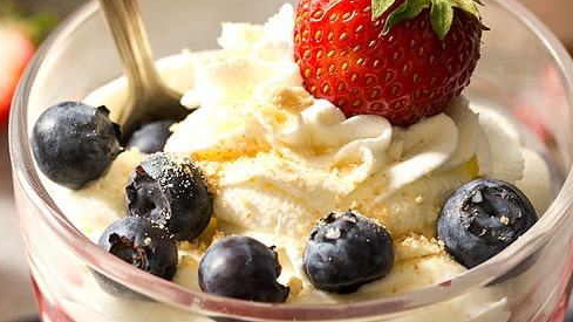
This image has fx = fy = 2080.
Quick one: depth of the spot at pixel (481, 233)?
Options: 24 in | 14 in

14 in

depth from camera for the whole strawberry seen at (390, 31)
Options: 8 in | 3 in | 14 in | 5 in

14 in

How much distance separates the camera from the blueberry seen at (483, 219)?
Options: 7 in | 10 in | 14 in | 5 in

14 in

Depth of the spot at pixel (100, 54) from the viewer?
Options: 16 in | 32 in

16 in

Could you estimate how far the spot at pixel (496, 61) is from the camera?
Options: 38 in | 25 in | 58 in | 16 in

16 in

